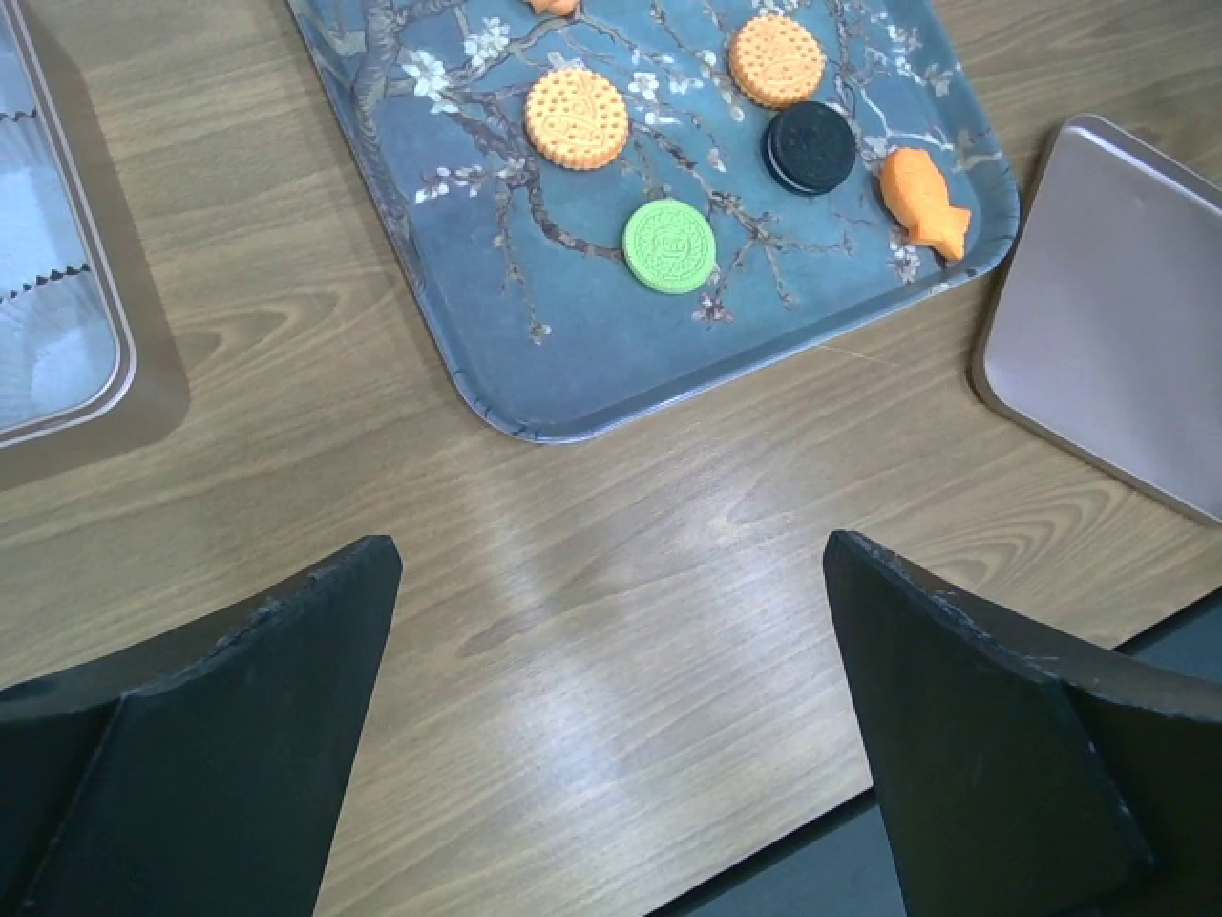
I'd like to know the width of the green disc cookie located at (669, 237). ~4 centimeters
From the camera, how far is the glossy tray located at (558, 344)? ~34 centimeters
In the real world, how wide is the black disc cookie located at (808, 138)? ~5 centimeters
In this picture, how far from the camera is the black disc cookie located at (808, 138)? ~37 centimeters
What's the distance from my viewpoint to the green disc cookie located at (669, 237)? ~35 centimeters
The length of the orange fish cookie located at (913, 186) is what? ~6 centimeters
